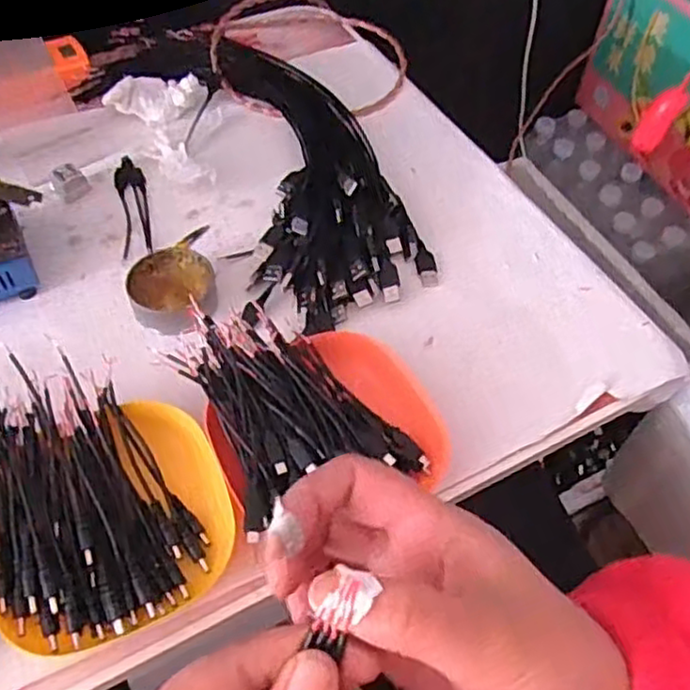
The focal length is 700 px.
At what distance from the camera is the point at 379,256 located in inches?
21.11

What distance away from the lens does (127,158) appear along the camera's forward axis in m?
0.621

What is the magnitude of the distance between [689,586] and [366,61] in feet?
2.025

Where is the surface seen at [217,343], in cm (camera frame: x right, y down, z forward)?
(-8.3, -0.1, 45.1)

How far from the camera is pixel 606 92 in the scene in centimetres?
109.5

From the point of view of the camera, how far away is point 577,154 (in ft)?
3.568

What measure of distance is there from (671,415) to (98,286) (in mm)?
467

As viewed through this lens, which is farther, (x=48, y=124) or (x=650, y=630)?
(x=48, y=124)

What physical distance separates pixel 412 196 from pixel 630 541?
16.63 inches

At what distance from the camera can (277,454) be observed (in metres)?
0.417

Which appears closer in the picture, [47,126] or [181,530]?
[181,530]

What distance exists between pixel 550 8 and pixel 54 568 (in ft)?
2.938

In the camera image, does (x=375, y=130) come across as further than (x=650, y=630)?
Yes

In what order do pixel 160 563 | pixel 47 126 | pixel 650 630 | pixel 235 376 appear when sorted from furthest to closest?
pixel 47 126
pixel 235 376
pixel 160 563
pixel 650 630

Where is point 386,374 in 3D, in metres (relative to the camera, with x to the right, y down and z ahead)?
(0.028, 0.020, 0.473)

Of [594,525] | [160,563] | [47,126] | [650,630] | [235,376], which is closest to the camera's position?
[650,630]

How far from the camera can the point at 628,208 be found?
1.021m

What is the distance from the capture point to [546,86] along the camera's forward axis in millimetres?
1021

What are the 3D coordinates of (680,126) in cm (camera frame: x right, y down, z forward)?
(46.5, -30.3, 96.5)

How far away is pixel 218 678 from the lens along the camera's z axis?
20.1 centimetres

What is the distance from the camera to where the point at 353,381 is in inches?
18.63

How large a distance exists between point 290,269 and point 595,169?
0.710 meters

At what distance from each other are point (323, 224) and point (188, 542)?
0.863ft
